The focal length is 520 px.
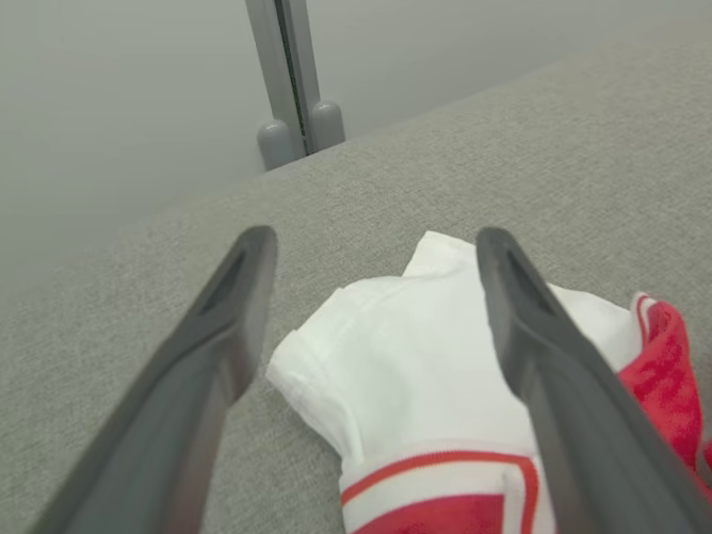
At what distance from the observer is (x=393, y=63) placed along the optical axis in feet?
2.052

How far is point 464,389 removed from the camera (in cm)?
16.7

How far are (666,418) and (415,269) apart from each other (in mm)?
118

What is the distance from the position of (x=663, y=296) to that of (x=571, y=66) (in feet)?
0.836

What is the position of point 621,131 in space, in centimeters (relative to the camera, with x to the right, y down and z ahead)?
(16.4, -8.3, 30.5)

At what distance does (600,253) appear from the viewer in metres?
0.235

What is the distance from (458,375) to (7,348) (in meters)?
0.212

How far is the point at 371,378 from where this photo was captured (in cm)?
17.5

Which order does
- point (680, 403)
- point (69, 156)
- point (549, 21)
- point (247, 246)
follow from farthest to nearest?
point (549, 21), point (69, 156), point (680, 403), point (247, 246)

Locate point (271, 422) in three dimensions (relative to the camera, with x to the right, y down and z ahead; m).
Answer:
(-0.030, 0.056, 0.202)

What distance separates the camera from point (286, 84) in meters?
0.581

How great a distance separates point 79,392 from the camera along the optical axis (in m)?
0.228

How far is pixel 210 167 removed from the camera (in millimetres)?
600

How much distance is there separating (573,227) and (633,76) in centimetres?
19.4

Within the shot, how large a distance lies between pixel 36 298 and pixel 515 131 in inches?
11.40

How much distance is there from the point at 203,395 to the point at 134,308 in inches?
7.99

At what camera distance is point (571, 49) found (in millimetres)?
734

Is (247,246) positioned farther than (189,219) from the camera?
No

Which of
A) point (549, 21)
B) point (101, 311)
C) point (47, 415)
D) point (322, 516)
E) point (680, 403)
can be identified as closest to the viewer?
point (680, 403)

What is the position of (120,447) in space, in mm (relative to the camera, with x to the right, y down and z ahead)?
(-28, 21, 66)

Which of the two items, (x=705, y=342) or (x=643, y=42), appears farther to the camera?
(x=643, y=42)

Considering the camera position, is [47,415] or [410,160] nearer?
[47,415]

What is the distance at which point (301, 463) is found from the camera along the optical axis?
18.9 centimetres
